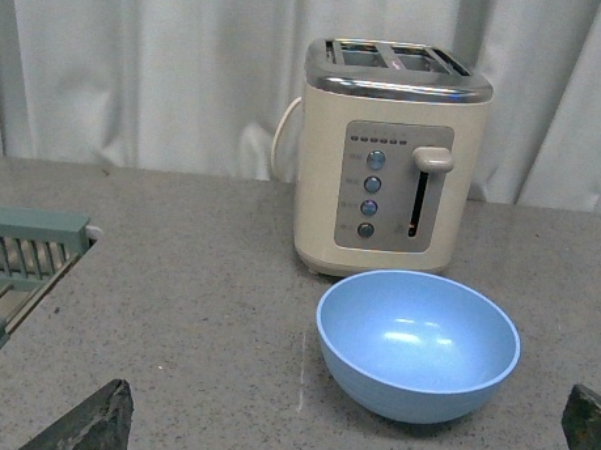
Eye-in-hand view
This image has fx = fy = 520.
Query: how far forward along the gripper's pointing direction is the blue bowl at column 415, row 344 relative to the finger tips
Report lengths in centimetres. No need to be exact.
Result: 26 cm.
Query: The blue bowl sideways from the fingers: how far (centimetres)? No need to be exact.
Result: Right by 9 cm.
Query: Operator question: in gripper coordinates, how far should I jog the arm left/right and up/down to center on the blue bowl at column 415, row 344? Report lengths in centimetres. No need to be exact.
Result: Right by 9 cm, then down by 17 cm.
